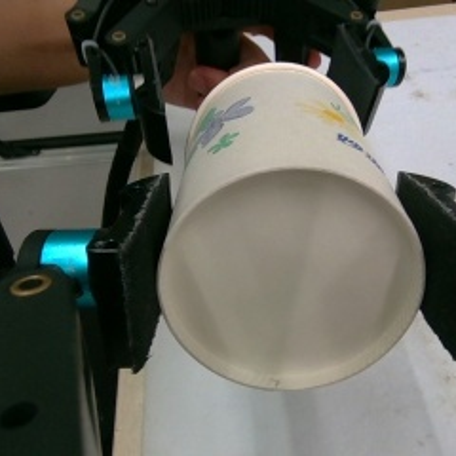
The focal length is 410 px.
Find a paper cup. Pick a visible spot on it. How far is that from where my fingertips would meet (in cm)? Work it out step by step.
Where the fingertips would meet: at (283, 251), depth ≈ 11.2 cm
Paper cup: at (291, 266), depth ≈ 8.1 cm
Ahead = object depth − fingertip depth = 8.1 − 11.2 = -3.1 cm
Right of the fingertips ≈ -0.1 cm
Down from the fingertips ≈ 0.1 cm
Straight-line distance = √(ahead² + right² + down²) = √((-3.1)² + (-0.1)² + 0.1²) = 3.1 cm
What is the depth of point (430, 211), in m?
0.090
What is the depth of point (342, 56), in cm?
15.6
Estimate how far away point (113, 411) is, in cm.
19.4
